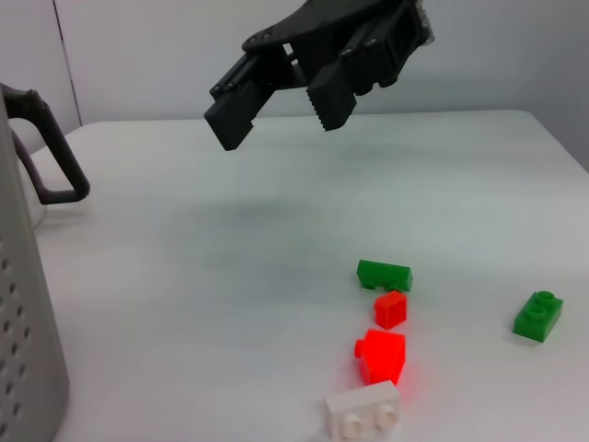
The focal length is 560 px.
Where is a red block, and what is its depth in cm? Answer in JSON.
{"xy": [381, 349], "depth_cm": 27.3}
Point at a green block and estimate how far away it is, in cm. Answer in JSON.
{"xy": [535, 322], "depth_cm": 29.2}
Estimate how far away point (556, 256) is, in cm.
37.3
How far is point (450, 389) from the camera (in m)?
0.266
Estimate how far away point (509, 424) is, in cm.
24.4
